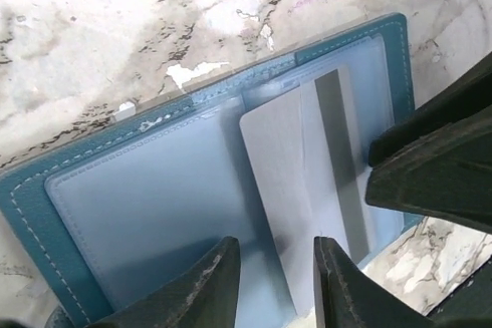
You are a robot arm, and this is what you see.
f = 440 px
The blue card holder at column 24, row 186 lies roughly 3.0 inches from the fingertips.
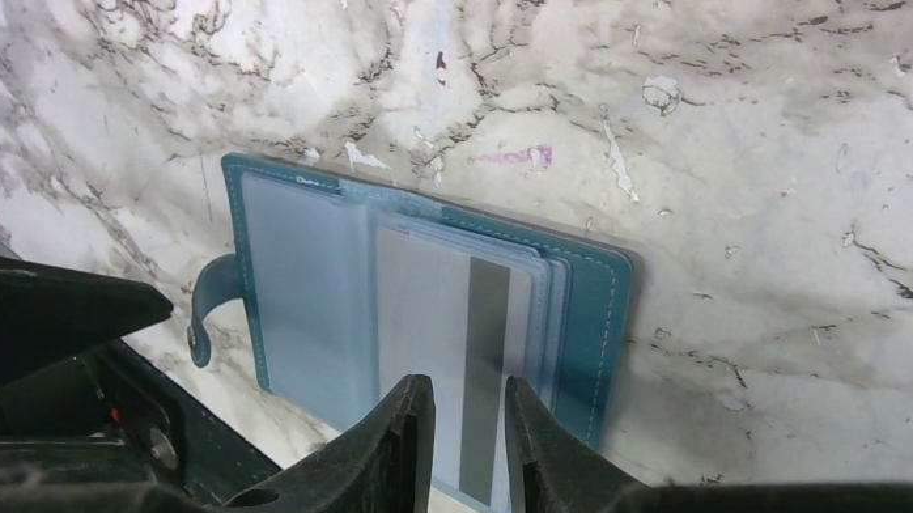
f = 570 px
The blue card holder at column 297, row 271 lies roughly 3.6 inches from the fingertips.
